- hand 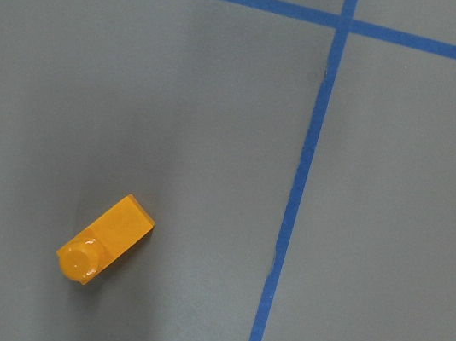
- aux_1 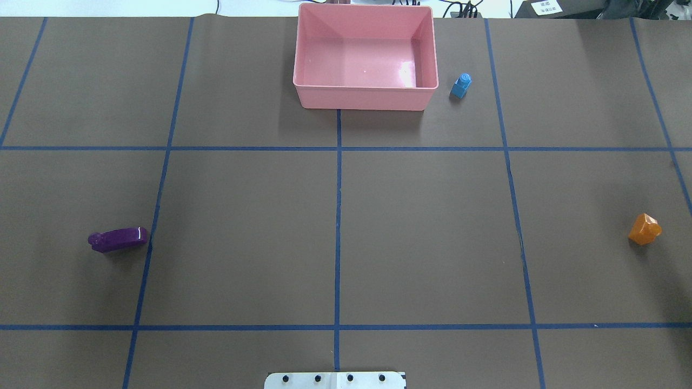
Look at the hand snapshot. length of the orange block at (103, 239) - 7.2 centimetres
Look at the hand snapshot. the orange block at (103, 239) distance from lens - 28.3 centimetres
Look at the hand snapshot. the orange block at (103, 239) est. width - 3.1 centimetres
